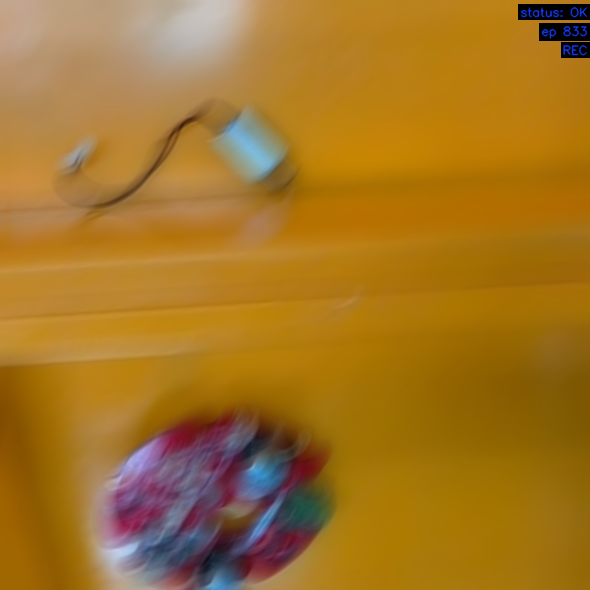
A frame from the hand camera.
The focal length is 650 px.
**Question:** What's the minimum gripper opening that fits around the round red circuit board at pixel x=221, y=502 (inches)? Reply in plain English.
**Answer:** The width across the round red circuit board at pixel x=221, y=502 works out to 3.7 inches.

